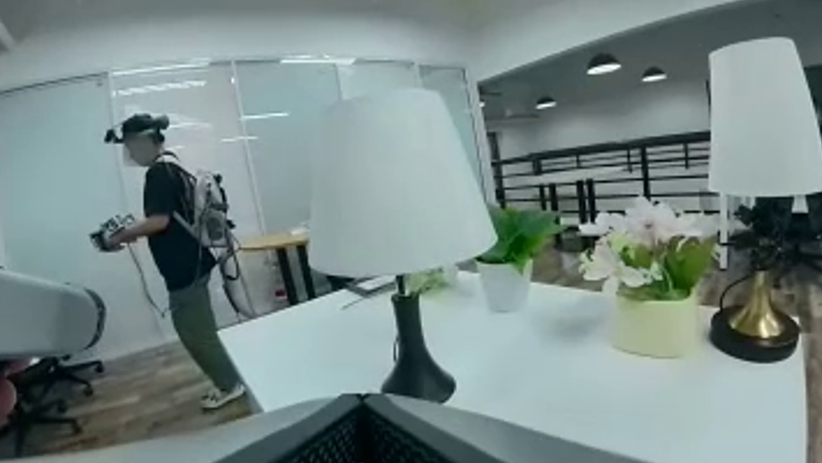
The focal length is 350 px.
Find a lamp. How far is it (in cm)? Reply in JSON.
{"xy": [399, 200], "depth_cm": 30.3}
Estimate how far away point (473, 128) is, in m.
4.386
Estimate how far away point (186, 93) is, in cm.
268.0
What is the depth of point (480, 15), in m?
3.799
